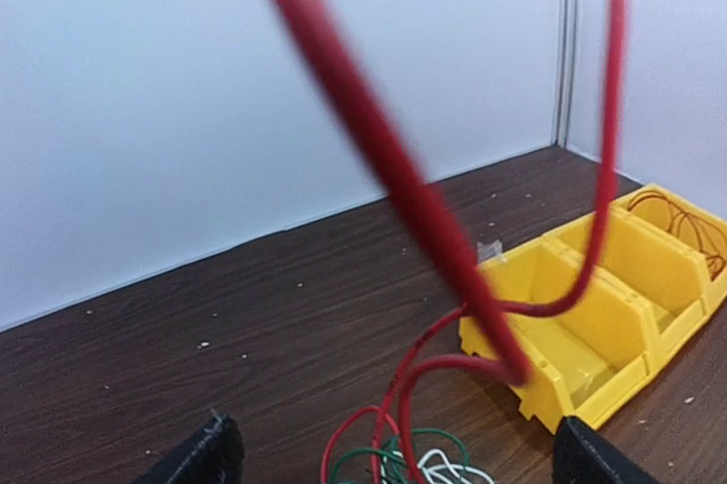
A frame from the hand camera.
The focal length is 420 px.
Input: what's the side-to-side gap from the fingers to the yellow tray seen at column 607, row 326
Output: Probably 0.199 meters to the right.
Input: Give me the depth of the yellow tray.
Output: 0.350 meters.
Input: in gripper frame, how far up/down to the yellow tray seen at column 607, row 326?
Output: You'd move 0.143 meters down.
